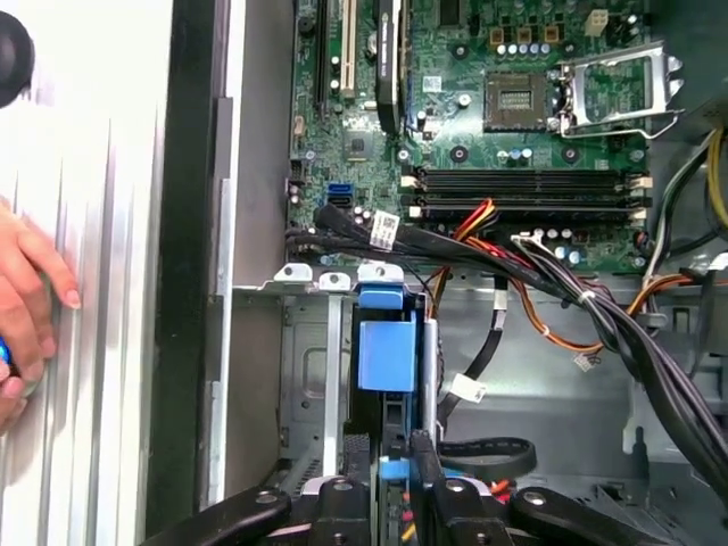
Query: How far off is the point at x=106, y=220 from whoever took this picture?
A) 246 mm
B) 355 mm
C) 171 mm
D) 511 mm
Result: B
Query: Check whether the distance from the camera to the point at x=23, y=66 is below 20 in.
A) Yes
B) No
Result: A
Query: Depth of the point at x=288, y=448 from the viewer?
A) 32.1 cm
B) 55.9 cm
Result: A
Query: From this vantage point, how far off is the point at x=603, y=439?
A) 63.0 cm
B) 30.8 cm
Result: B
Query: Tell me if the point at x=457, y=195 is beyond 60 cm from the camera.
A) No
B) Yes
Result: A
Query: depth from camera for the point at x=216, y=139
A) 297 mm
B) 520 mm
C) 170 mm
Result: C
